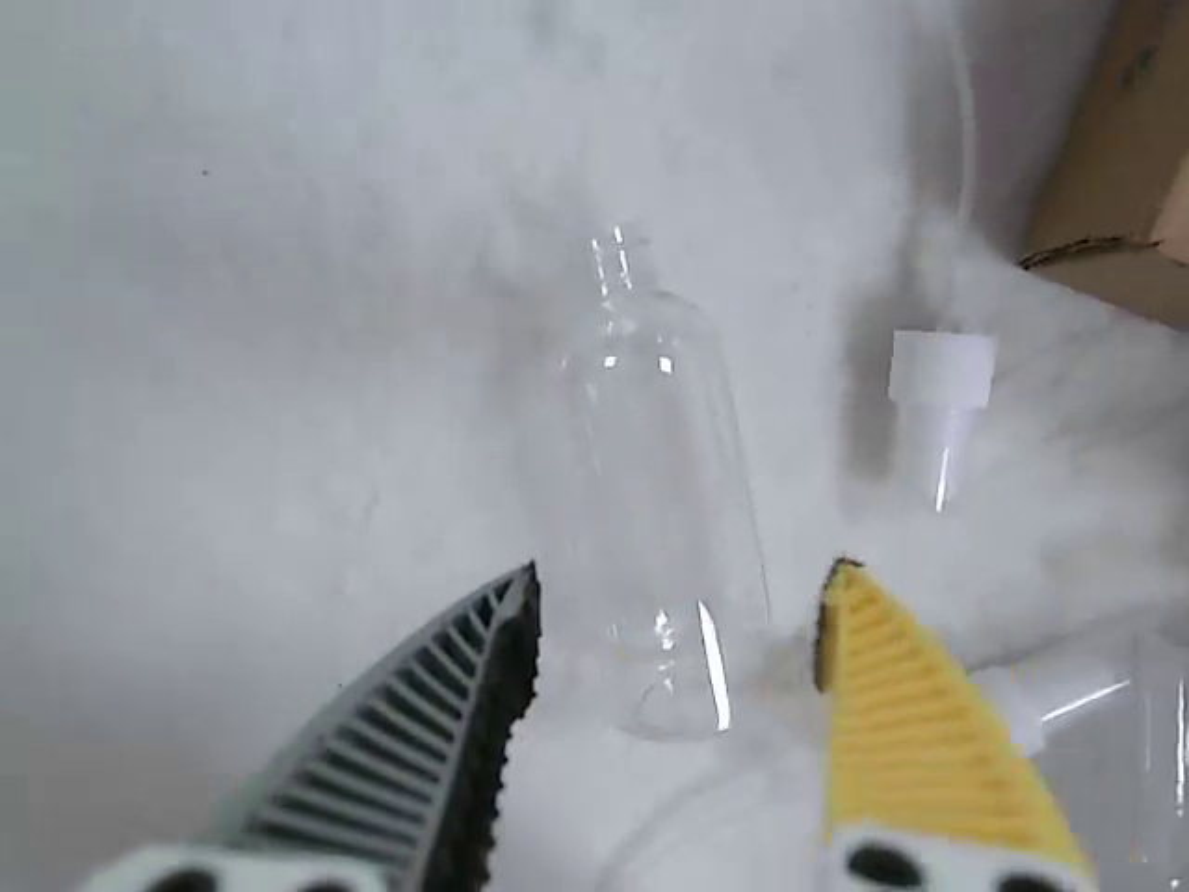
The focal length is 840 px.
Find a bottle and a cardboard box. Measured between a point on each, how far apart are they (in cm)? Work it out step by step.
Bottle: pixel (666, 590), depth ≈ 21.6 cm
Cardboard box: pixel (1108, 236), depth ≈ 16.4 cm
Difference in the image plane ≈ 11.3 cm
Depth difference = 21.6 - 16.4 = 5.2 cm
Distance = √(difference in the image plane² + depth difference²) = √(11.3² + 5.2²) = 12.4 cm
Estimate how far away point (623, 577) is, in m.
0.215
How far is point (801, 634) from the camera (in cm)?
21.8
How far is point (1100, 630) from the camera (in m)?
0.218
